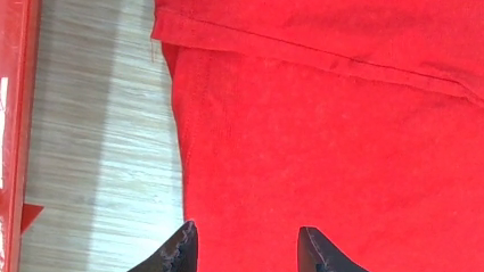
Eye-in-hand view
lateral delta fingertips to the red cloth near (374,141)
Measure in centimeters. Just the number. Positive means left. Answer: -7.7
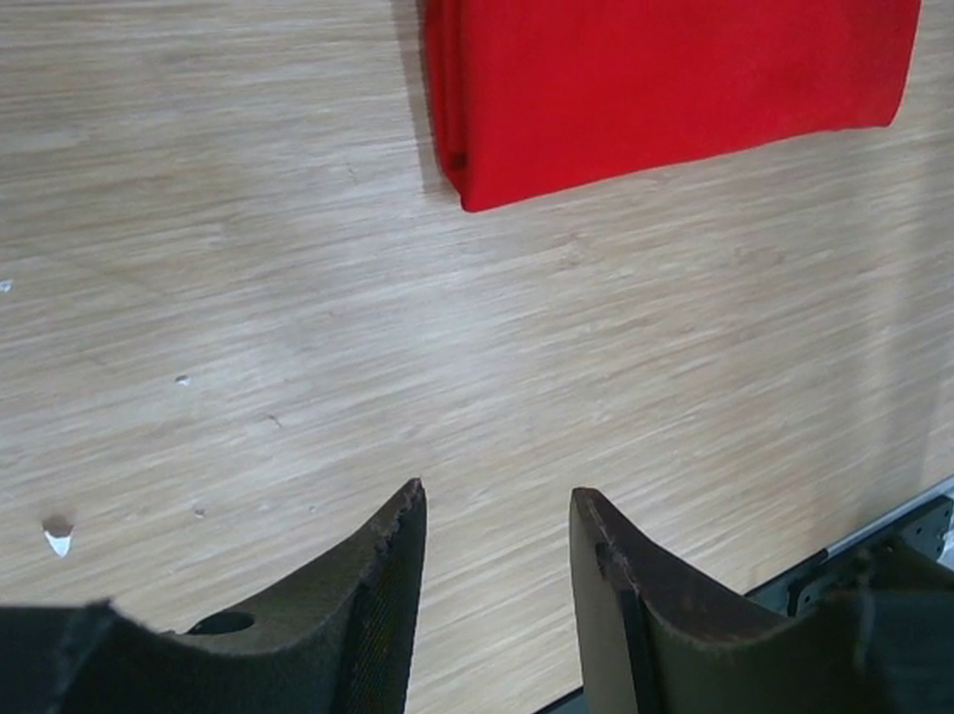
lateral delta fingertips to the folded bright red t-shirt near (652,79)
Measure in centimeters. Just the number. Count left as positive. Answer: -6.1
